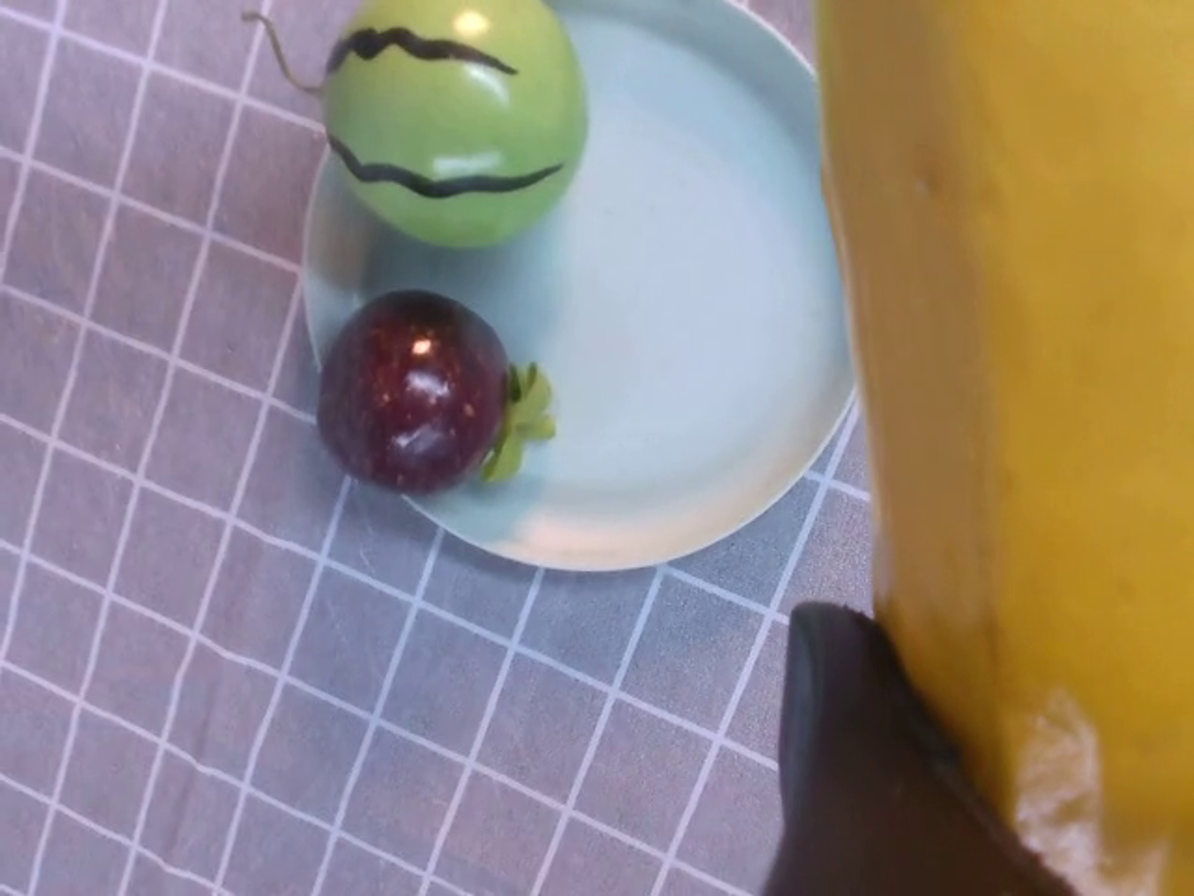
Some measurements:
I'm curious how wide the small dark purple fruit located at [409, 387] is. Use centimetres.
5.6
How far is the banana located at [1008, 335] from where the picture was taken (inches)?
3.2
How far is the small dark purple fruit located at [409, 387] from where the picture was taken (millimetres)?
329
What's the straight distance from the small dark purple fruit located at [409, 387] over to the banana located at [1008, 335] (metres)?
0.262
